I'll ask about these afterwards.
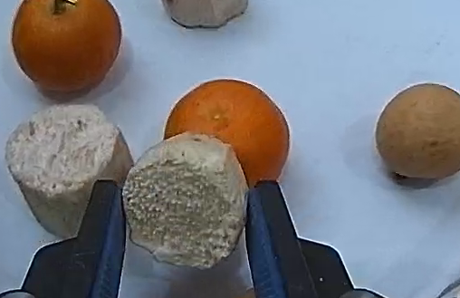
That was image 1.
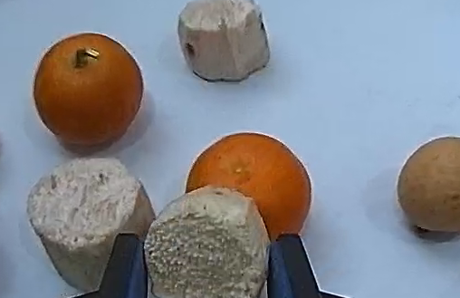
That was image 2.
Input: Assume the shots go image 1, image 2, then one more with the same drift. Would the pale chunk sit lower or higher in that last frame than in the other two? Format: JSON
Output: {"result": "lower"}
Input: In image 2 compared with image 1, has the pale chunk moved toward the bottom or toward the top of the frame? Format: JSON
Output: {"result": "toward the bottom"}
